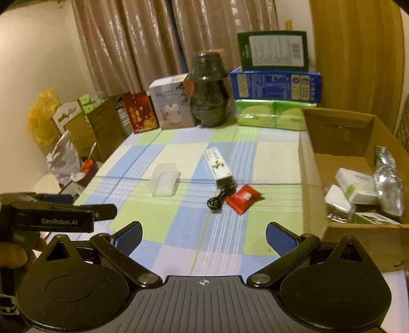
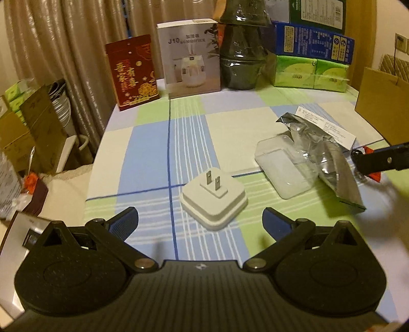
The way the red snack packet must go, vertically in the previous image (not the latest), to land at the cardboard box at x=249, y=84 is up.
